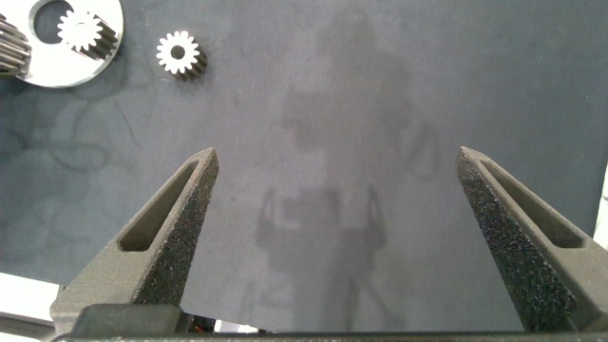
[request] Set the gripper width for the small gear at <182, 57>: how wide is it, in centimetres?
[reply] Looks like 4.1 cm.
